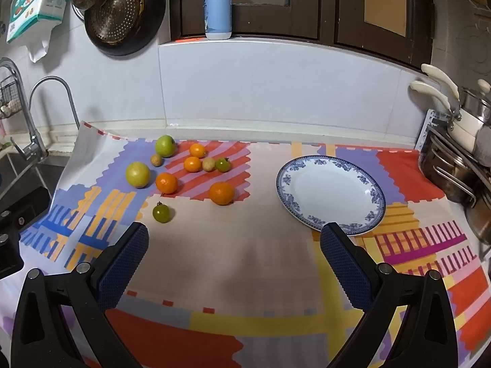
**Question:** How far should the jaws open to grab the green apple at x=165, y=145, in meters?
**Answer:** Roughly 0.049 meters.

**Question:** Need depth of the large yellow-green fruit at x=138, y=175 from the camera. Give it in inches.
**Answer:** Roughly 13.5 inches from the viewpoint.

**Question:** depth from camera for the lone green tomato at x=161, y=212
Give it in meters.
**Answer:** The lone green tomato at x=161, y=212 sits about 0.294 meters away.

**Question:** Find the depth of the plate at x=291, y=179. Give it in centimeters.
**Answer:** The depth is 37.5 centimeters.

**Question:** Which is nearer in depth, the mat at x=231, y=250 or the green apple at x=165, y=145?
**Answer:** The mat, I think.

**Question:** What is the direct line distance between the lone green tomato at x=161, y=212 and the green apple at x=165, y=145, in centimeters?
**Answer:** roughly 18.0 centimeters

